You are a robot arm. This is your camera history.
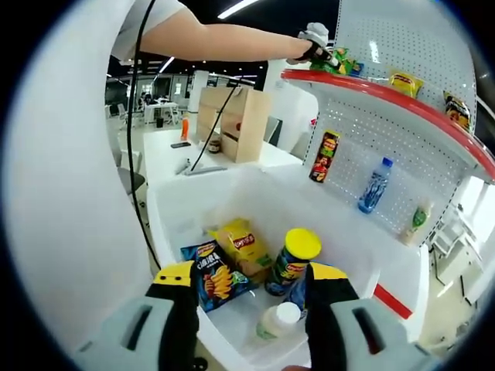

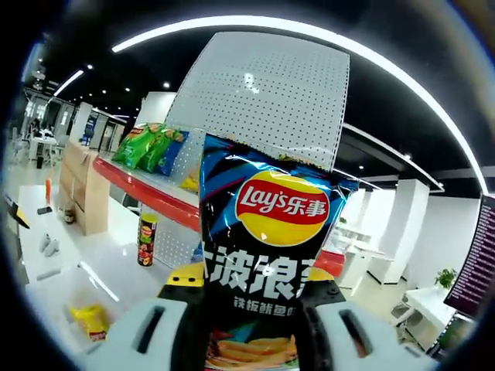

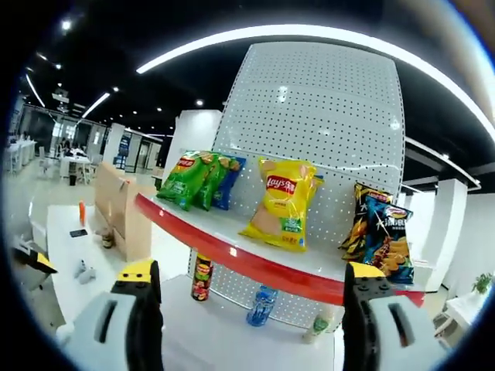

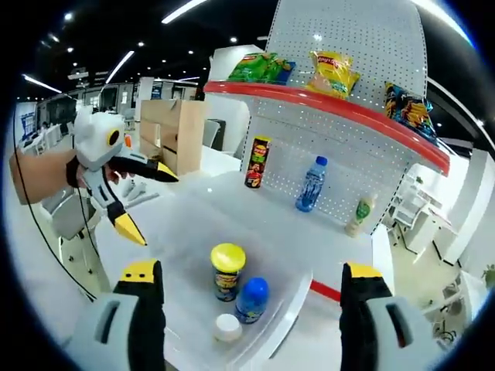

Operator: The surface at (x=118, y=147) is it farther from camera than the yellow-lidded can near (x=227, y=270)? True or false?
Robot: False
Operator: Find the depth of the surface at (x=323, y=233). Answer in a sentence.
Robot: From the lens, the surface at (x=323, y=233) is about 493mm away.
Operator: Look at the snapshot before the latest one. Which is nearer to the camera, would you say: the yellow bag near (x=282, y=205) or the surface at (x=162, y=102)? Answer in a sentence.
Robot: Out of the yellow bag near (x=282, y=205) and the surface at (x=162, y=102), closest to the camera is the yellow bag near (x=282, y=205).
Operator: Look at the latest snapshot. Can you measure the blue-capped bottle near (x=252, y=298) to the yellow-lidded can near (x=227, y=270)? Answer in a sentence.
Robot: The segment joining the blue-capped bottle near (x=252, y=298) and the yellow-lidded can near (x=227, y=270) has a length of 71mm.
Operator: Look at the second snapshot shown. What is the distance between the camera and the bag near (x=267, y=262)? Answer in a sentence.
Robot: From the lens, the bag near (x=267, y=262) is about 71mm away.
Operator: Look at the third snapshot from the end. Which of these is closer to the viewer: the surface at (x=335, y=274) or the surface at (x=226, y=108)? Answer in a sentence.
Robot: Of the surface at (x=335, y=274) and the surface at (x=226, y=108), the lower depth value goes to the surface at (x=335, y=274).
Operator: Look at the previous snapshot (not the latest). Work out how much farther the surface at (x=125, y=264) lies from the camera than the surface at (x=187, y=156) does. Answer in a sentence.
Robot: The depth of the surface at (x=125, y=264) exceeds that of the surface at (x=187, y=156) by 219mm.
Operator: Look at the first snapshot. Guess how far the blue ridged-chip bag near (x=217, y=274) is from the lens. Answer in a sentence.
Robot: The distance from the camera to the blue ridged-chip bag near (x=217, y=274) is 324mm.
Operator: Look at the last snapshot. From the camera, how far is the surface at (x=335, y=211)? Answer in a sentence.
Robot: The distance between the lens and the surface at (x=335, y=211) is 608mm.
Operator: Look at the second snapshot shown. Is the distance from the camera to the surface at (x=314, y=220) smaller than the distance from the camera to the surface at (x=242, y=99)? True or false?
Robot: True
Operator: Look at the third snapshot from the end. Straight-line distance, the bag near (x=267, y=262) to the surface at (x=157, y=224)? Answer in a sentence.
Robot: As the crow flies, the bag near (x=267, y=262) to the surface at (x=157, y=224) is 678mm.
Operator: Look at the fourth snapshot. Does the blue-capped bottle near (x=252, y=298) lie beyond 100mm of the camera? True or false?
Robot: True
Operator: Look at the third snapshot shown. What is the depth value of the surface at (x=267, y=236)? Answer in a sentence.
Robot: The camera is separated from the surface at (x=267, y=236) by 289mm.
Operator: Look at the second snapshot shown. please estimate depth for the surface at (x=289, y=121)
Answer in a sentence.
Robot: The surface at (x=289, y=121) appears at a camera distance of 537mm.
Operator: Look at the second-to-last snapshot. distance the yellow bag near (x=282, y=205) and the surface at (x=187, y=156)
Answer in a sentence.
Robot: Measured point to point, the yellow bag near (x=282, y=205) and the surface at (x=187, y=156) are 294mm apart.
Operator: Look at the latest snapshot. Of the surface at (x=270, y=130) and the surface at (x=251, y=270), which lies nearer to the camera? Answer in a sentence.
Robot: Of the surface at (x=270, y=130) and the surface at (x=251, y=270), the lower depth value goes to the surface at (x=251, y=270).
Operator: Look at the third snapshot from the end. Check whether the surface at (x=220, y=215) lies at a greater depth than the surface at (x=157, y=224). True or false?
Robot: False
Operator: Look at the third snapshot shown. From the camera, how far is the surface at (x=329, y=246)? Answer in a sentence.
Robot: The surface at (x=329, y=246) is at a depth of 384mm.
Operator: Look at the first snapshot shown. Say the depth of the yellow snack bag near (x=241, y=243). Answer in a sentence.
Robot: The yellow snack bag near (x=241, y=243) sits 402mm from the camera.
